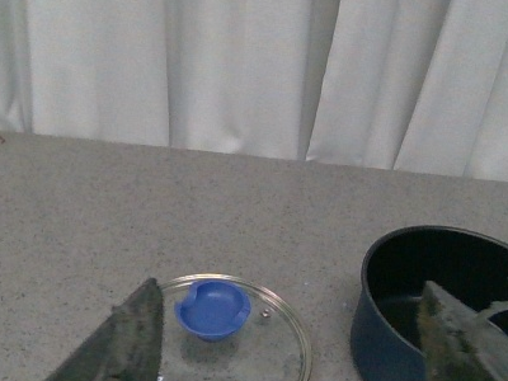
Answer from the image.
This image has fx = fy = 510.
1. What horizontal-and-vertical displacement aligns the gripper with the bowl at pixel <215, 309>, in mm? Roughly is fine. Spell it out.
left by twenty-eight millimetres / down by two hundred fourteen millimetres
2. Would moving the gripper 200 millimetres in its pointing direction leave it still before the bowl at pixel <215, 309>? True or false?
true
